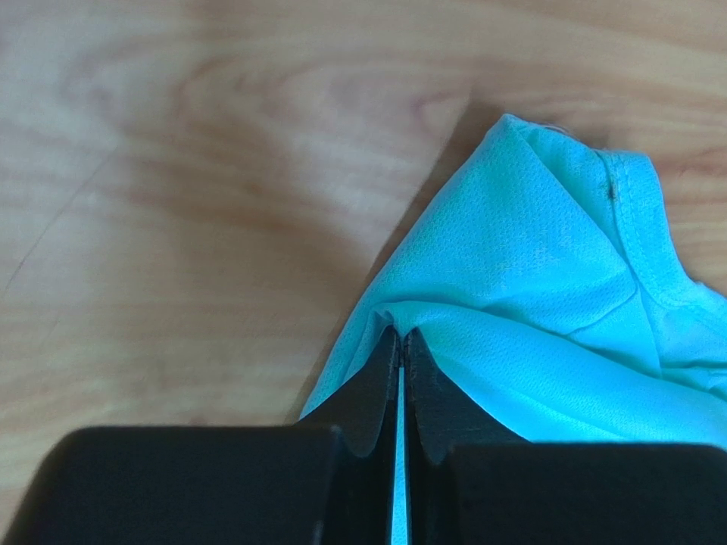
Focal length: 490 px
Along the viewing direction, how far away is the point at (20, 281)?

about 0.117 meters

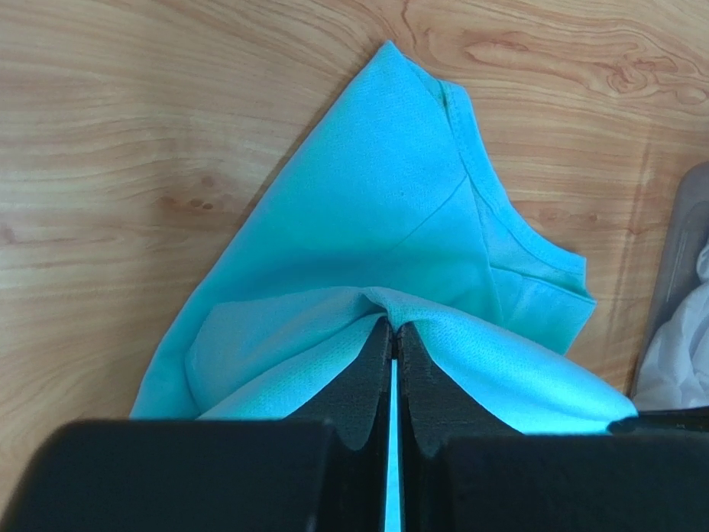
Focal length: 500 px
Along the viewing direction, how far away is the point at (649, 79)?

about 0.347 meters

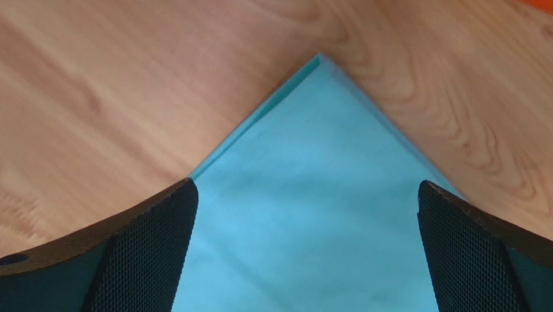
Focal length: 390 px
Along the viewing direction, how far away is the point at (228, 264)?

about 0.249 meters

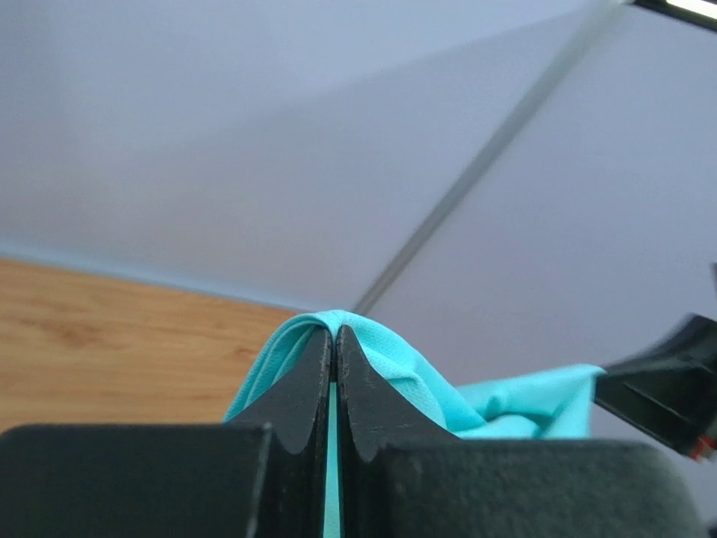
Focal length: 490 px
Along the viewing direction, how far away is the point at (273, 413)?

about 0.080 meters

